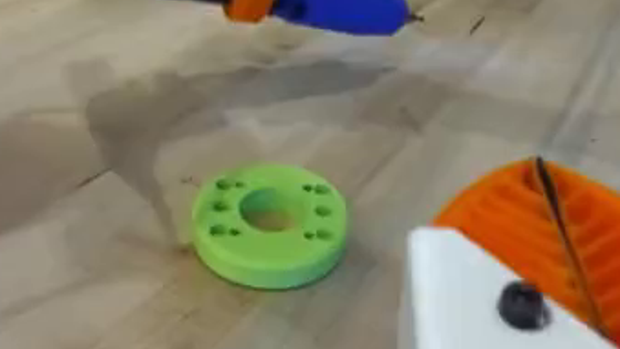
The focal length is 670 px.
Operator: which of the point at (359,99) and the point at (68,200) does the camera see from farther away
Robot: The point at (359,99).
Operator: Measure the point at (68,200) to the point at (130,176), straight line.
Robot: 1.5 inches.
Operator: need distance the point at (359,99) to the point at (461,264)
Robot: 15.9 inches.
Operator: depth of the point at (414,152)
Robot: 18.7 inches.
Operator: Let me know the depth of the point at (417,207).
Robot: 16.9 inches.
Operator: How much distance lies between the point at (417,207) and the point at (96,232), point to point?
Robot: 7.6 inches.
